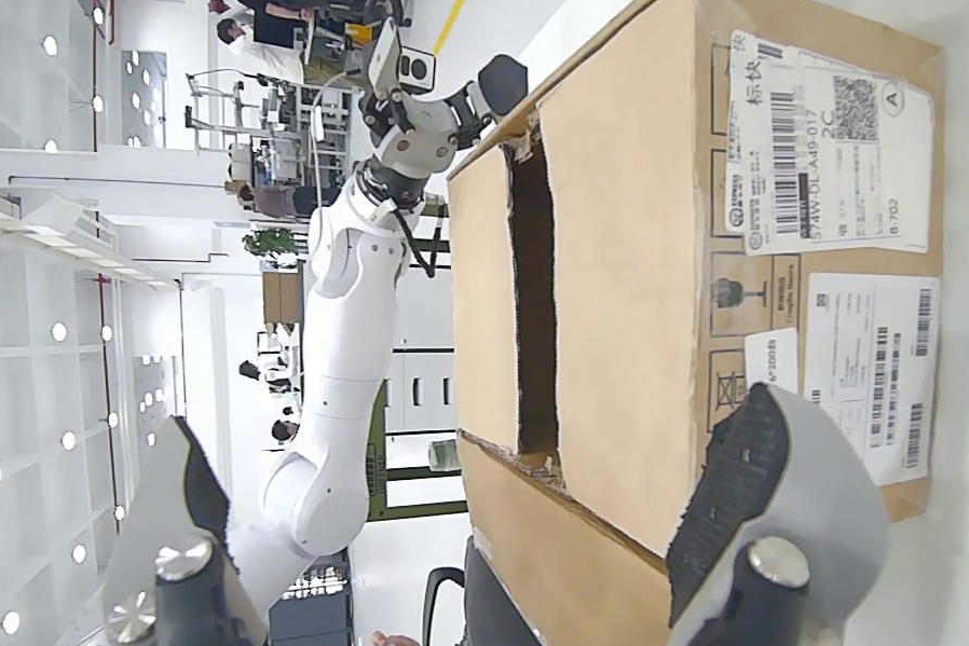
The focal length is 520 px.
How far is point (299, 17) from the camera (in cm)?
328.2
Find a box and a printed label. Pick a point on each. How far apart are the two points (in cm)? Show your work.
Box: pixel (616, 310), depth: about 24.5 cm
Printed label: pixel (870, 329), depth: about 22.9 cm
Gap in the image plane: about 11.8 cm
Depth gap = 24.5 - 22.9 = 1.6 cm
Distance = sqrt(gap in the image plane^2 + depth gap^2) = sqrt(11.8^2 + 1.6^2) = 11.9 cm
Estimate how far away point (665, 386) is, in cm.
21.5
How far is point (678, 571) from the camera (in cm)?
9.2
